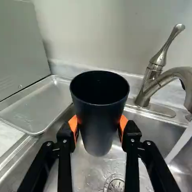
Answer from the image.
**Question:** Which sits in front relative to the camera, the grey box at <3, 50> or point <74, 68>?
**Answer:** The grey box at <3, 50>

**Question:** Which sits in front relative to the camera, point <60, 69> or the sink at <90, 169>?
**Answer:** The sink at <90, 169>

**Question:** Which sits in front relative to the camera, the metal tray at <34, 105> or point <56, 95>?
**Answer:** The metal tray at <34, 105>

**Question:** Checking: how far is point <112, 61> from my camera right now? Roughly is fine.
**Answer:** 45 cm

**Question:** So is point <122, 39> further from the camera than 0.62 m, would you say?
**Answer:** No

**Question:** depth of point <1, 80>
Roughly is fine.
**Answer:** 33 cm

